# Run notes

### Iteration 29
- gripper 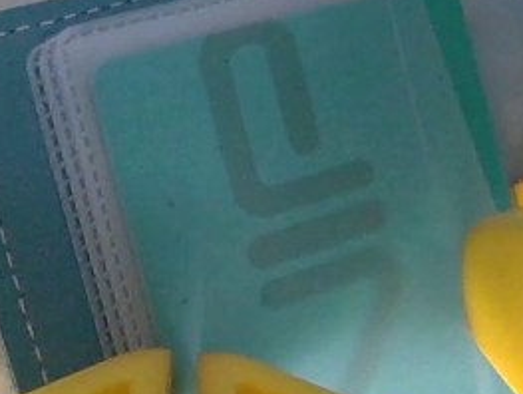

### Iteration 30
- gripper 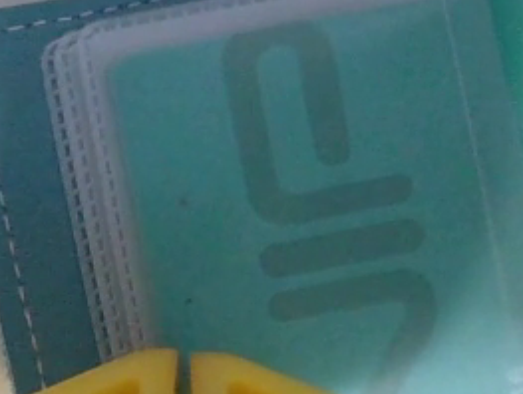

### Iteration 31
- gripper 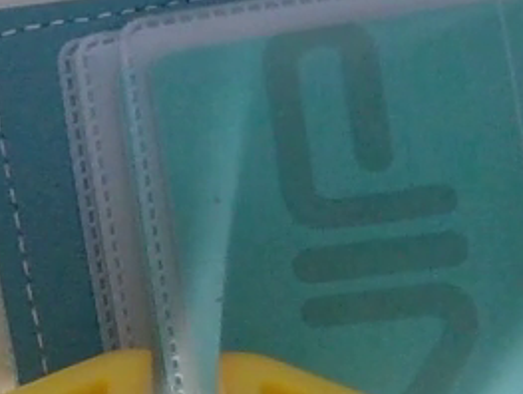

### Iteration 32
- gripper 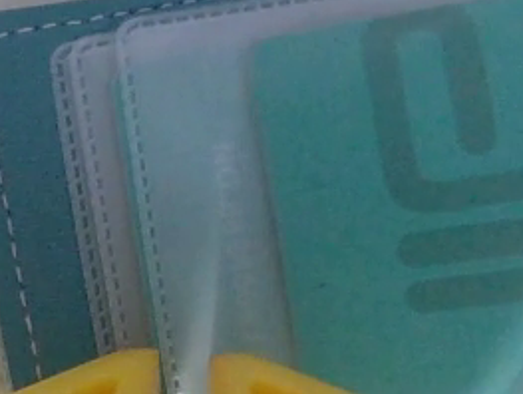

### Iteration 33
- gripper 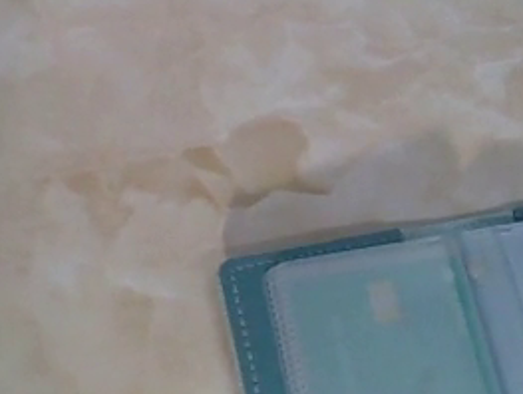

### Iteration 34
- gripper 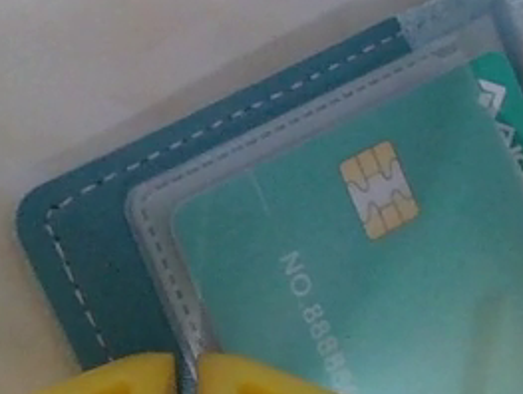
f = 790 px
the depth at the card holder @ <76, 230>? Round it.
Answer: The card holder @ <76, 230> sits 9 cm from the camera.
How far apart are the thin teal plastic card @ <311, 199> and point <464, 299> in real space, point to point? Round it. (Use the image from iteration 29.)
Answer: Measured point to point, the thin teal plastic card @ <311, 199> and point <464, 299> are 3 cm apart.
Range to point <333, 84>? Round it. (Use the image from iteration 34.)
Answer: In camera coordinates, point <333, 84> has a depth of 10 cm.
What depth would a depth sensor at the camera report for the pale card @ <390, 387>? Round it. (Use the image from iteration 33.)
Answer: The distance between the lens and the pale card @ <390, 387> is 22 cm.
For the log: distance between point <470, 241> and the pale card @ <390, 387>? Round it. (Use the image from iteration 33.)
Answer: Taking depth into account, point <470, 241> and the pale card @ <390, 387> are 5 cm apart.
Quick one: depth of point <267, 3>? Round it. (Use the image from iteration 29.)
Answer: The depth of point <267, 3> is 10 cm.
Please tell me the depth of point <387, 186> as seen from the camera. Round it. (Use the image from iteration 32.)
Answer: The depth of point <387, 186> is 10 cm.
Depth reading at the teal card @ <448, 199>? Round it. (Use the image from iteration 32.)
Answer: The estimated depth of the teal card @ <448, 199> from the camera is 10 cm.
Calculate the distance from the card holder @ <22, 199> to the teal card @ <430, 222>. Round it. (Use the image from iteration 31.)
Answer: The card holder @ <22, 199> and the teal card @ <430, 222> are 5 cm apart.
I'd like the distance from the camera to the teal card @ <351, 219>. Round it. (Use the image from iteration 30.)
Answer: From the lens, the teal card @ <351, 219> is about 10 cm away.
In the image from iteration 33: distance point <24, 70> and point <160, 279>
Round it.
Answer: The distance separating point <24, 70> and point <160, 279> is roughly 7 cm.
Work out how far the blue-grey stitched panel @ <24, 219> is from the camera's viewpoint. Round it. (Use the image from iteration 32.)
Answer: The z-distance from the camera to the blue-grey stitched panel @ <24, 219> is 9 cm.
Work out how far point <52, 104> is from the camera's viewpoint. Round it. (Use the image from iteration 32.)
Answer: Point <52, 104> lies at roughly 9 cm from the camera.
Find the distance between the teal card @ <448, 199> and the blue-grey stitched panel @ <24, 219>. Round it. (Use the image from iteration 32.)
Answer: The estimated distance from the blue-grey stitched panel @ <24, 219> to the teal card @ <448, 199> is 5 cm.
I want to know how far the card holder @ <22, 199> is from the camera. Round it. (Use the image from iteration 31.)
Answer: The estimated depth of the card holder @ <22, 199> from the camera is 9 cm.
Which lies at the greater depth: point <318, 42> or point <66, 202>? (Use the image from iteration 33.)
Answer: Looking at point <318, 42> and point <66, 202>, the one further back is point <318, 42>.
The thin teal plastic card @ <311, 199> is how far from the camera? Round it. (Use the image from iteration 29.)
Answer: The thin teal plastic card @ <311, 199> has a depth from the camera of 10 cm.
